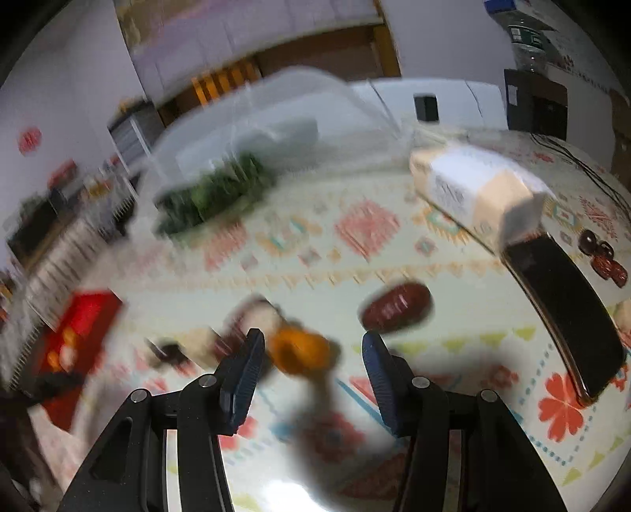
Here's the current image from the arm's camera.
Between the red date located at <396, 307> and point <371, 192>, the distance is 203 mm.
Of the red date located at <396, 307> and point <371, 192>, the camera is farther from point <371, 192>.
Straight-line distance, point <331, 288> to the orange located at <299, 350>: 80 mm.
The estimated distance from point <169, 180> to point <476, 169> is 625 mm.
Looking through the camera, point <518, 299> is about 139 mm away.
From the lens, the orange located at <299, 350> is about 138 mm away.
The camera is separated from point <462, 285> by 168 mm.
